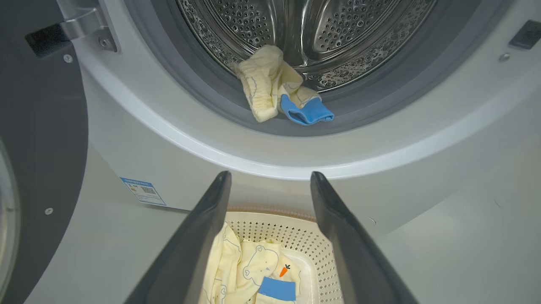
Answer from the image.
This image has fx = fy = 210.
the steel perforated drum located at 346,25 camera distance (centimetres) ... 48.1
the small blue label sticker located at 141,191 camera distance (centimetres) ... 42.8
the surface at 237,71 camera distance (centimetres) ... 29.9
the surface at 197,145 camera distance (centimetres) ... 30.8
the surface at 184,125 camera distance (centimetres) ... 28.9
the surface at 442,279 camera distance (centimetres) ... 46.9
